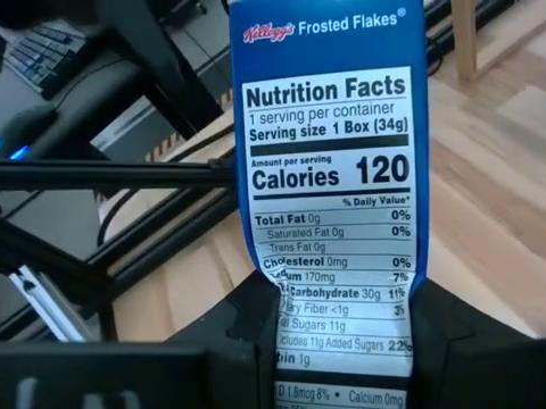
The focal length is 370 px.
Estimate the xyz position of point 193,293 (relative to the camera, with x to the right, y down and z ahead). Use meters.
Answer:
(-0.083, 0.094, 0.393)

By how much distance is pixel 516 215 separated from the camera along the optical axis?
284 millimetres

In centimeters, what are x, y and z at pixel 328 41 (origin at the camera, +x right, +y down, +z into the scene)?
(1.2, -3.5, 7.8)

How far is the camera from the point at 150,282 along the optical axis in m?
0.430

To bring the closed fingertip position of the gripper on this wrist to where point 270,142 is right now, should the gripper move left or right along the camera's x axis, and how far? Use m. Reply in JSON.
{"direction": "left", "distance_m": 0.017}

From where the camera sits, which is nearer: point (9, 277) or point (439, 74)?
point (9, 277)

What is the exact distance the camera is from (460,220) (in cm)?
30.3

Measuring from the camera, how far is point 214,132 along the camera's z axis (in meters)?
0.529

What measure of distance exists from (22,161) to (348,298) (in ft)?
1.109

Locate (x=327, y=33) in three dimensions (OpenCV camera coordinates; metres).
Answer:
(0.012, -0.037, 0.078)

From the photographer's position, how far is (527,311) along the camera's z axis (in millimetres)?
245

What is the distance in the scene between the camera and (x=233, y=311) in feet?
0.225

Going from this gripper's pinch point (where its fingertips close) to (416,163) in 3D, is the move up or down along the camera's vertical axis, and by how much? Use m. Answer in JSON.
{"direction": "up", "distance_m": 0.028}

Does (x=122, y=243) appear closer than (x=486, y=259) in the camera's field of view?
No

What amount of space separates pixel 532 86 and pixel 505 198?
132 millimetres

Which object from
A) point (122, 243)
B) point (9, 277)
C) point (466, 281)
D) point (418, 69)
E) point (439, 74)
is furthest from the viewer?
point (122, 243)

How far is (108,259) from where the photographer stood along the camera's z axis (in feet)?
1.513

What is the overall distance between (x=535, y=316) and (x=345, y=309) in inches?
9.41

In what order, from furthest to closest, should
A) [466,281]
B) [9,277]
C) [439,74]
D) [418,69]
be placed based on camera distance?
[439,74] → [9,277] → [466,281] → [418,69]

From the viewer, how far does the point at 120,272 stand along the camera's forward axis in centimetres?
44.2

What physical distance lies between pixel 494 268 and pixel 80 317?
388mm

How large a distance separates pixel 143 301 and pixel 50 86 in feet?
1.707

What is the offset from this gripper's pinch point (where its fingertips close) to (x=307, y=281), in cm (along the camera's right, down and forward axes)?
(-0.9, -0.2, -2.5)

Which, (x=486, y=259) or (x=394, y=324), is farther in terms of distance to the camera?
(x=486, y=259)

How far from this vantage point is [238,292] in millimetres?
77

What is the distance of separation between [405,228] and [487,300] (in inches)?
9.22

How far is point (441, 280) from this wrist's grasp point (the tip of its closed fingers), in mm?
216
